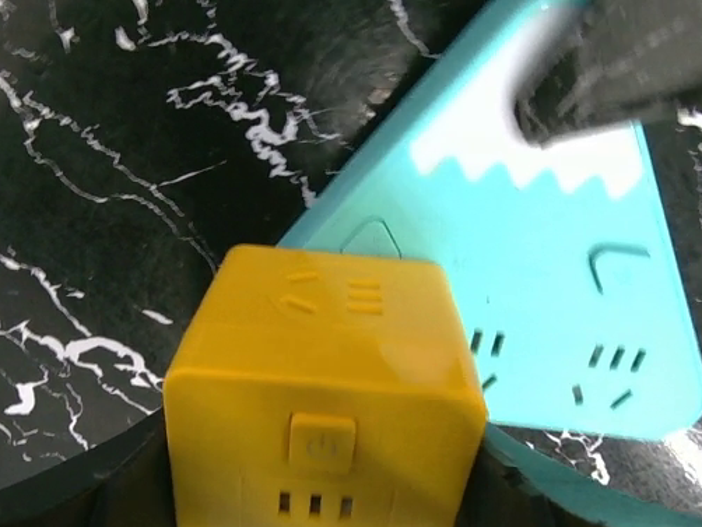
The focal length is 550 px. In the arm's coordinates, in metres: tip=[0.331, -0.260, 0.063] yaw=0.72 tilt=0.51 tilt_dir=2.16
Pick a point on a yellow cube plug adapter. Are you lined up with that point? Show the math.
Yellow cube plug adapter: pixel (326, 434)
Going straight down, the gripper lands at: (323, 408)
Offset right in the image ≈ -0.003 m
Offset up in the image ≈ 0.020 m, after correcting for the viewing angle (in raw pixels, the point is below the landing spot)
Image right, in the arm's axes = (cos(yaw), sin(yaw)) = (cos(0.72), sin(0.72)) = (0.752, 0.659)
Image up, in the arm's axes = (-sin(yaw), cos(yaw)) = (-0.659, 0.752)
Move = offset right × image right + offset up × image up = -0.003 × (0.752, 0.659) + 0.020 × (-0.659, 0.752) = (-0.015, 0.013) m
Target = tip + move = (0.331, -0.260) + (-0.015, 0.013) = (0.316, -0.247) m
Distance to move = √((-0.015)² + 0.013²) = 0.01985 m
Lined up (within 0.02 m)? 0.01985 < 0.02, so yes
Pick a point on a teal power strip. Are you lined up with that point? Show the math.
Teal power strip: pixel (554, 298)
Going straight down, the gripper lands at: (323, 408)
Offset right in the image ≈ 0.063 m
Offset up in the image ≈ 0.029 m
Image right, in the arm's axes = (cos(yaw), sin(yaw)) = (cos(0.72), sin(0.72)) = (0.752, 0.659)
Image up, in the arm's axes = (-sin(yaw), cos(yaw)) = (-0.659, 0.752)
Move = offset right × image right + offset up × image up = 0.063 × (0.752, 0.659) + 0.029 × (-0.659, 0.752) = (0.028, 0.063) m
Target = tip + move = (0.331, -0.260) + (0.028, 0.063) = (0.359, -0.197) m
Distance to move = √(0.028² + 0.063²) = 0.069 m
Lined up (within 0.02 m)? 0.069 ≥ 0.02, so no
